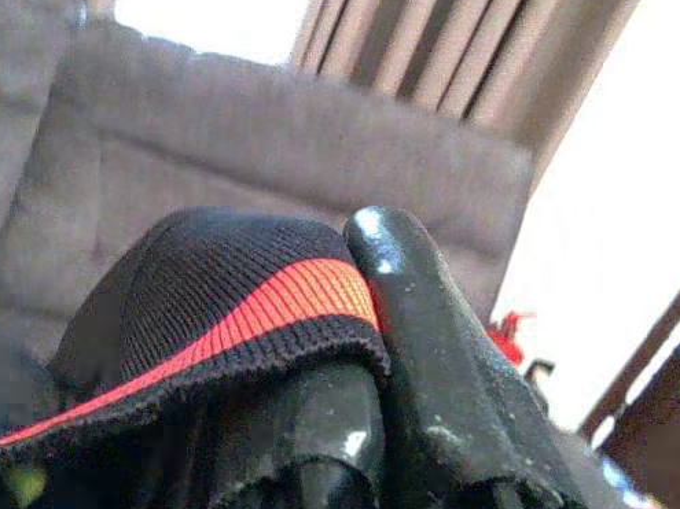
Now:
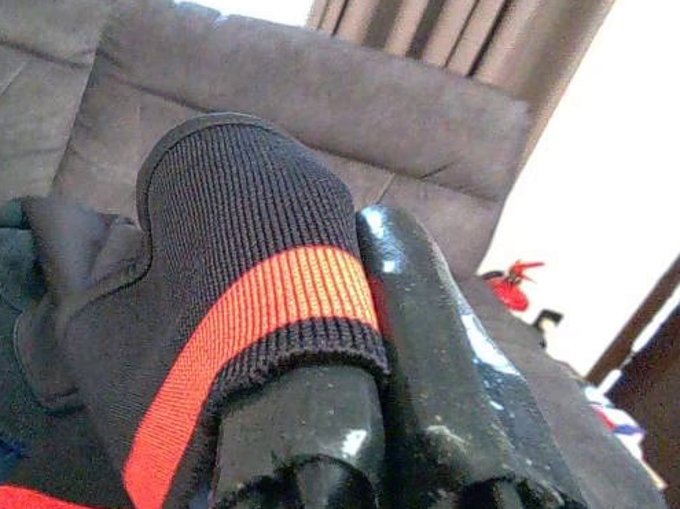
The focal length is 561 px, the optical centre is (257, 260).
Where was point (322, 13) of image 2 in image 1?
[305, 50]
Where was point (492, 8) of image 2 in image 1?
[488, 47]
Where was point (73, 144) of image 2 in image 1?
[21, 197]
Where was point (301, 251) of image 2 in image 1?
moved
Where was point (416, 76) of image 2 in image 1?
[412, 121]
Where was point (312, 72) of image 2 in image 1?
[298, 115]
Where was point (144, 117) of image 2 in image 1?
[105, 164]
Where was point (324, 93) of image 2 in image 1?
[312, 140]
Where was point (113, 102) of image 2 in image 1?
[69, 148]
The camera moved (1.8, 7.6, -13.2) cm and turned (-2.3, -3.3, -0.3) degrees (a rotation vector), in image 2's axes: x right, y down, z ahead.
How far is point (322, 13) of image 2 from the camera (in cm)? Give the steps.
Match in image 1: (305, 50)
Lens distortion: small
Without the rotation = (305, 50) rotated by (2.3, 3.3, 0.3) degrees = (340, 23)
Disparity in x = 340 - 322 = 18 px
Pixels from centre = 340 - 257 = 83 px
Depth = (focal length * move right - pixels from centre * move ahead) / disparity = (561 * 1.8 - 83 * (-13.2)) / 18 = (1009.8 - (-1095.6)) / 18 = 2105.4 / 18 = 117.0 cm
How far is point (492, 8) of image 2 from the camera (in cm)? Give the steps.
Match in image 1: (488, 47)
Lens distortion: small
Without the rotation = (488, 47) rotated by (2.3, 3.3, 0.3) degrees = (532, 16)
Disparity in x = 532 - 492 = 40 px
Pixels from centre = 532 - 257 = 275 px
Depth = (focal length * move right - pixels from centre * move ahead) / disparity = (561 * 1.8 - 275 * (-13.2)) / 40 = (1009.8 - (-3630)) / 40 = 4639.8 / 40 = 116.0 cm
